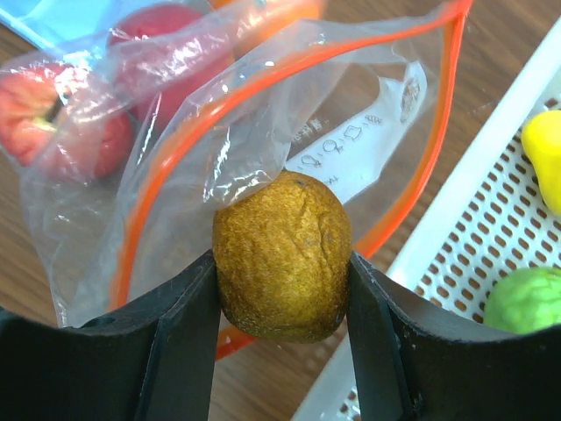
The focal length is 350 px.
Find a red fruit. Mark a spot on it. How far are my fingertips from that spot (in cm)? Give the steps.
Where the fingertips would meet: pixel (284, 257), depth ≈ 14.9 cm
Red fruit: pixel (90, 148), depth ≈ 19.6 cm
Ahead = object depth − fingertip depth = 19.6 − 14.9 = 4.7 cm
Right of the fingertips ≈ -11.2 cm
Down from the fingertips ≈ -5.7 cm
Straight-line distance = √(ahead² + right² + down²) = √(4.7² + (-11.2)² + (-5.7)²) = 13.4 cm
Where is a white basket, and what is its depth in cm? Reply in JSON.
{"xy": [487, 225], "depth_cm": 25.3}
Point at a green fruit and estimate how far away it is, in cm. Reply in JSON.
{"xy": [522, 304], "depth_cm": 21.9}
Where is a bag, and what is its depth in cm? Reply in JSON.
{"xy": [344, 104], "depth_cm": 26.4}
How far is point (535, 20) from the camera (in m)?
0.29
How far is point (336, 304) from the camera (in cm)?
12.7
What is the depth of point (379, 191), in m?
0.26
